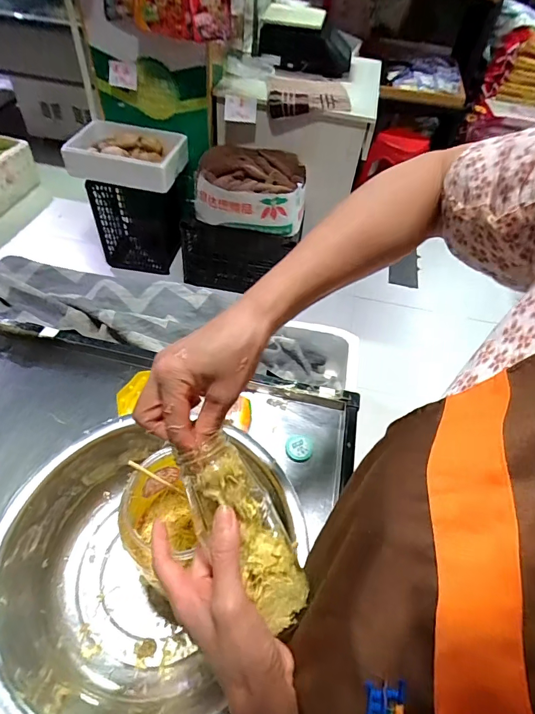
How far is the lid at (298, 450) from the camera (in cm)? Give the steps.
Opposite edges: (298, 434), (298, 463)
Physical size ≈ 5.0 cm
Size in pixels = 463 - 434 = 29 px
Focal length ≈ 400 px
Depth = focal length · physical size / size in pixels = 400 · 5.0 / 29 = 69.0 cm
